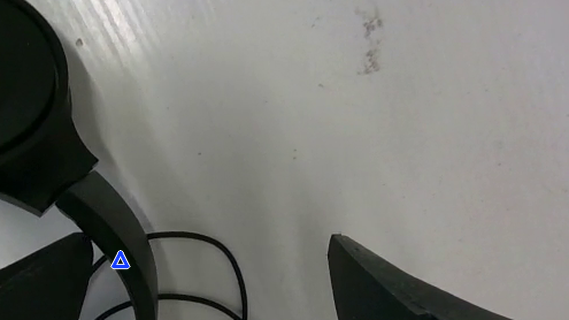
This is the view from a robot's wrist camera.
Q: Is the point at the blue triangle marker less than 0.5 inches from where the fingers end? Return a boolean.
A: false
